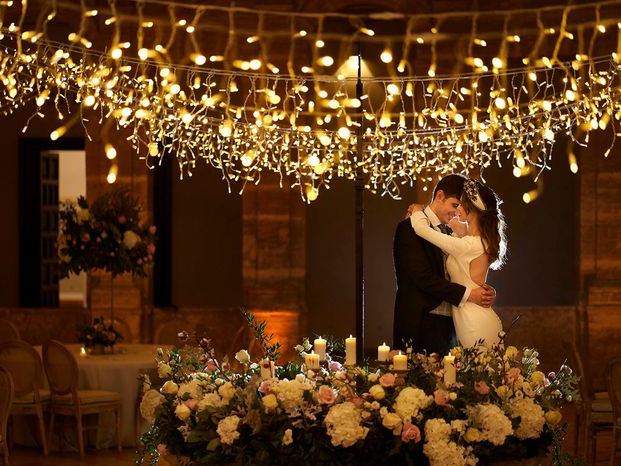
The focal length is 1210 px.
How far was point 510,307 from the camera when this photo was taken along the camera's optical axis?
41.3 ft

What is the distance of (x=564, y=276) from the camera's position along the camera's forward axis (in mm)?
13450

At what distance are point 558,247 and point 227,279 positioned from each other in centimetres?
380

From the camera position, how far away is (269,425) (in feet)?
15.5

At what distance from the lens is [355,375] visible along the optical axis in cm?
502

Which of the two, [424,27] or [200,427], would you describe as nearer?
[200,427]

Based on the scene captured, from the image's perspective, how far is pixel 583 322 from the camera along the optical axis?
12263 mm

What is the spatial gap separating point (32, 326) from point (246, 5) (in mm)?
4080

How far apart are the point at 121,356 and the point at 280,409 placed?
5129mm

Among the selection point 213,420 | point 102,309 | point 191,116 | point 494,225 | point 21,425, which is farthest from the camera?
point 102,309

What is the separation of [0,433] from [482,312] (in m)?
3.01

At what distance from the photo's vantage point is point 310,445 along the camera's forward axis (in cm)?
470

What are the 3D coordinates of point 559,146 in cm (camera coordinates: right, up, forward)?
(270, 94, 1315)

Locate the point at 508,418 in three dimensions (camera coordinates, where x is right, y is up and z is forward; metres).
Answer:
(0.79, -0.74, 4.84)

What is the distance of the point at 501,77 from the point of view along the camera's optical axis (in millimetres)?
13215

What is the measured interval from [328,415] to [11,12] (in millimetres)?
9326

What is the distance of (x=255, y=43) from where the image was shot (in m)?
12.9

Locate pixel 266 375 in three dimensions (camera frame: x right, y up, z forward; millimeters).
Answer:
(-181, -587, 4993)

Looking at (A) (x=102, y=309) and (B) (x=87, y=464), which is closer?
(B) (x=87, y=464)

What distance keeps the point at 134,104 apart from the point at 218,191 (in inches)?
127

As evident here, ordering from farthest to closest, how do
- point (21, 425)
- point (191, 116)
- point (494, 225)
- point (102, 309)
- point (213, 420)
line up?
1. point (102, 309)
2. point (21, 425)
3. point (191, 116)
4. point (494, 225)
5. point (213, 420)

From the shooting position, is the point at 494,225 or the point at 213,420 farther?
the point at 494,225

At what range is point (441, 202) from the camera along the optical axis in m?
6.29
